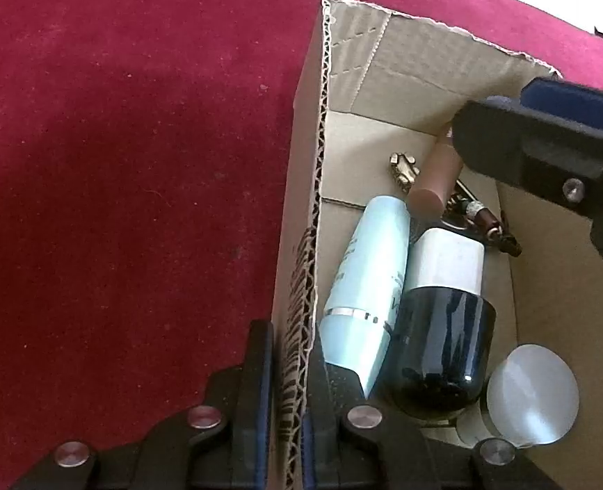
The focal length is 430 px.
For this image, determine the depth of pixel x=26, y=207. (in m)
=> About 0.164 m.
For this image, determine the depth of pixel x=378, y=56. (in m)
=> About 0.180 m.
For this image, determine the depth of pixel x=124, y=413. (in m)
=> About 0.138 m.
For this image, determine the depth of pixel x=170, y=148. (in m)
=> About 0.190 m.
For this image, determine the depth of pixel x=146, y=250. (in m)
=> About 0.167 m.
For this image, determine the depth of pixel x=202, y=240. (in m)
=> About 0.173 m.
